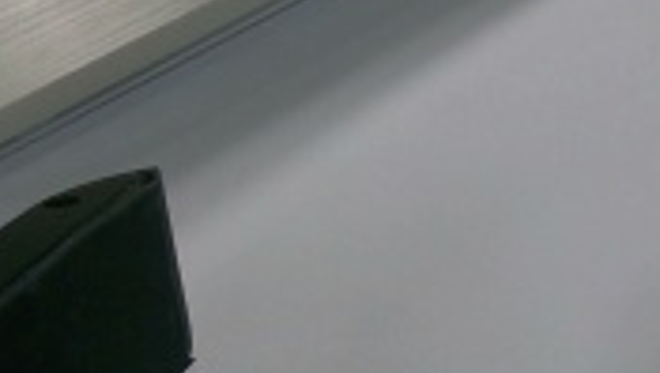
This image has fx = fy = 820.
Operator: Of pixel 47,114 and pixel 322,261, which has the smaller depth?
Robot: Pixel 322,261
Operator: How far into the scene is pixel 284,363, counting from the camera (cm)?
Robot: 18.1 cm
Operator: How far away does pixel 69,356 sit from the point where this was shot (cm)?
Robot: 8.1 cm
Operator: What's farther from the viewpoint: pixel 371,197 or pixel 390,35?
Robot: Pixel 390,35
